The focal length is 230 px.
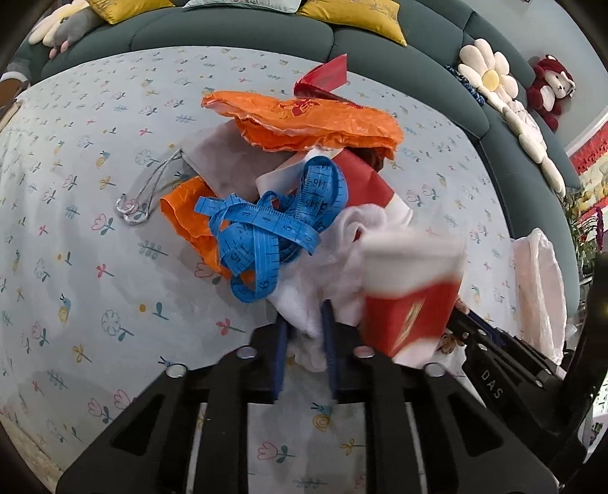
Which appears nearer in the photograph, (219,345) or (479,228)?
(219,345)

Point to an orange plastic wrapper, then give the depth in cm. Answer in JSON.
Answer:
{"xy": [304, 121], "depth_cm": 10.9}

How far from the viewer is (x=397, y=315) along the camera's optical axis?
10.4 centimetres

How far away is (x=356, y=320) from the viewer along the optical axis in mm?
107

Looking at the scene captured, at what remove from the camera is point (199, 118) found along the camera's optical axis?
18.8 cm

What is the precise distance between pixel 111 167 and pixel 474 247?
0.38 meters

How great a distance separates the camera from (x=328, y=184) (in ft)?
0.34

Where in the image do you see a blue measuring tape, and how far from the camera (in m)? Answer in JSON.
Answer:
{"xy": [274, 227], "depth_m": 0.095}

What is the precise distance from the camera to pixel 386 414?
0.159 ft

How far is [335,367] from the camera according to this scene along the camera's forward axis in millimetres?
73

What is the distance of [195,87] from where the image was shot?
0.21 meters

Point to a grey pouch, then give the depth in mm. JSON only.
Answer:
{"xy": [224, 160], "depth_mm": 140}

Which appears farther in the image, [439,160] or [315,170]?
[439,160]

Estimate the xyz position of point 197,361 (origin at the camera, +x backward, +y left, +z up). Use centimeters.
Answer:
(-11.7, 6.4, -6.8)

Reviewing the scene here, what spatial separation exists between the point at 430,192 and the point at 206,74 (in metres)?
0.31

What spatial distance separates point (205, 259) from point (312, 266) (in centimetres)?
6.2

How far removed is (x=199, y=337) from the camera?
12.3 centimetres

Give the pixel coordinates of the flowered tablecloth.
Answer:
(87, 212)

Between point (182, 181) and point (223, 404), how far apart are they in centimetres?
16.0

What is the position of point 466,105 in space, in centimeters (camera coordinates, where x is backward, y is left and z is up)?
(-61.8, -62.3, 54.7)
